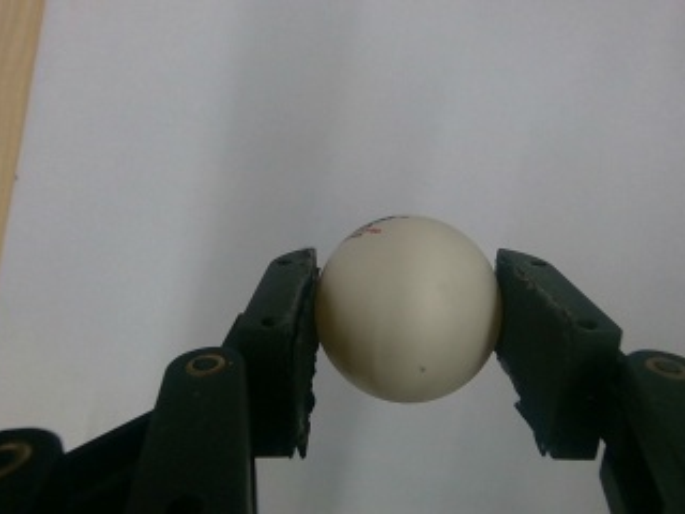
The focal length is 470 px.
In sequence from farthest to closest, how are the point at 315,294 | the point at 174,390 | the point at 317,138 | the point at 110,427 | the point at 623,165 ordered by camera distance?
the point at 110,427 → the point at 317,138 → the point at 623,165 → the point at 315,294 → the point at 174,390

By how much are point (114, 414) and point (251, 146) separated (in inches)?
6.82

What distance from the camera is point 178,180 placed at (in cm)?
26.6

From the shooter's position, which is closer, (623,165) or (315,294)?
(315,294)

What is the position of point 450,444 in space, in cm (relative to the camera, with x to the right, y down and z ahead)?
(5.4, 9.2, 22.6)

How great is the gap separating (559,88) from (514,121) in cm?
2.5

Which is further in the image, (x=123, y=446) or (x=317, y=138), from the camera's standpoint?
(x=317, y=138)

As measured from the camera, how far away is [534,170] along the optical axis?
21.7 centimetres

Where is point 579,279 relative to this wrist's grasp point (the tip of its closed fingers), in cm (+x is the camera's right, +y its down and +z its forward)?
(9.5, 0.3, 9.9)

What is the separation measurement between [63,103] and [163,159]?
0.08m

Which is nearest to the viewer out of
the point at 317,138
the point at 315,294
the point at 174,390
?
the point at 174,390

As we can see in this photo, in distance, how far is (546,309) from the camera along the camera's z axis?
7.4cm

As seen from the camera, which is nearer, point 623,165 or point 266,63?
point 623,165

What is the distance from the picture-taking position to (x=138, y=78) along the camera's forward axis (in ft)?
0.91

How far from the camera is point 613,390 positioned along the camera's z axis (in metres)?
0.07

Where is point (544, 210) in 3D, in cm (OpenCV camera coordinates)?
(9.6, -2.2, 21.6)

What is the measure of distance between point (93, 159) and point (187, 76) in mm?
75

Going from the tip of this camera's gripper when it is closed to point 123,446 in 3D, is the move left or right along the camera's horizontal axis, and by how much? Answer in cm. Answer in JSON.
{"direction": "left", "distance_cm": 4.5}

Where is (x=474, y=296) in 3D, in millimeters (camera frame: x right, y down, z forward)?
(24, 7, 83)

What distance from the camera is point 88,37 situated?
28.5cm

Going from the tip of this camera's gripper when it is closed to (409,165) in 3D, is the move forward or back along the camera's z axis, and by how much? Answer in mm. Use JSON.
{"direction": "forward", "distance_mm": 120}

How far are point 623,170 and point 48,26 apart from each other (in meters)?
0.34

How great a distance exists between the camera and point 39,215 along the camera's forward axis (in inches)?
11.36

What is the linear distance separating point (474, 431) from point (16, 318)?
0.904 feet

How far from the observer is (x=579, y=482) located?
0.691ft

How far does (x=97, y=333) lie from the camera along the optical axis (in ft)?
0.91

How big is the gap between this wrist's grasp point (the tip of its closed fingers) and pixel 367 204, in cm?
13.0
